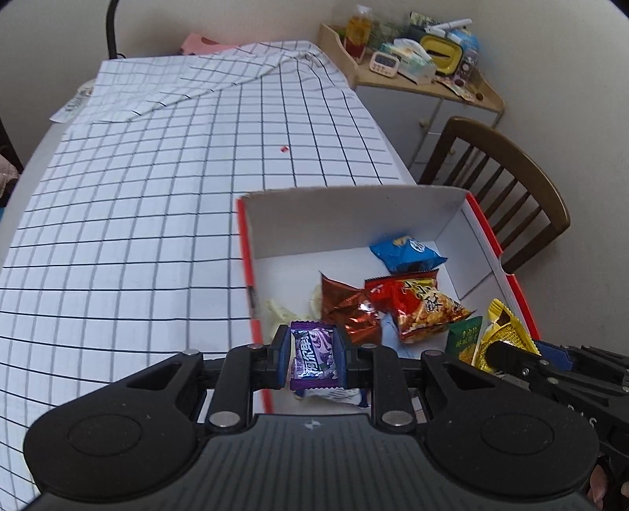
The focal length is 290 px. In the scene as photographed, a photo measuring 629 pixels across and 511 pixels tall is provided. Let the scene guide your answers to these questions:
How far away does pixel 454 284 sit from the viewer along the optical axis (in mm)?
381

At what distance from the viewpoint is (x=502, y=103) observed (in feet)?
2.545

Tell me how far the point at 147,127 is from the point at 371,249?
0.489 metres

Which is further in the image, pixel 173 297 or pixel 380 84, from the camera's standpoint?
pixel 380 84

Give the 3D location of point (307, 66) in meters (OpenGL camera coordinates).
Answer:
(-0.010, 0.511, -0.648)

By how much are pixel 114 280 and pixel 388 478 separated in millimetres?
380

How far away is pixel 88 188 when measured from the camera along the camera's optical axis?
0.381m

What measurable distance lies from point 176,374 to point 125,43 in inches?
41.52

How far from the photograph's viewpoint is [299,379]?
115mm

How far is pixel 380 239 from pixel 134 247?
13.09 inches

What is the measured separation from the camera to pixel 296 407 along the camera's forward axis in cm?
27.8

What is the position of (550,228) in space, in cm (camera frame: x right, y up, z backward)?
(65.8, 9.2, -60.6)

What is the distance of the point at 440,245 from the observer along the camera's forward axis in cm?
40.6

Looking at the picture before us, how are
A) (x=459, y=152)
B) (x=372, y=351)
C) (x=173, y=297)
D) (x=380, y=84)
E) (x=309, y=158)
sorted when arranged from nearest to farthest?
(x=372, y=351)
(x=173, y=297)
(x=309, y=158)
(x=380, y=84)
(x=459, y=152)

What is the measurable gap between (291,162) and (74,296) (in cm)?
39.1

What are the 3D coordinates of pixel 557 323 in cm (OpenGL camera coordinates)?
(81.8, -20.3, -70.8)

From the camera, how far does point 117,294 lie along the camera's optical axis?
0.306m

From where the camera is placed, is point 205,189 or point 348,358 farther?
point 205,189

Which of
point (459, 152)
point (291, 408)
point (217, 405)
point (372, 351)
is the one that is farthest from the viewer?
point (459, 152)

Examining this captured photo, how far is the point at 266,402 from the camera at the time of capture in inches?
7.25

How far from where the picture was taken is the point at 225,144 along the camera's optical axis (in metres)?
0.473

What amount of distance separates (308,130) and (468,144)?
528 mm
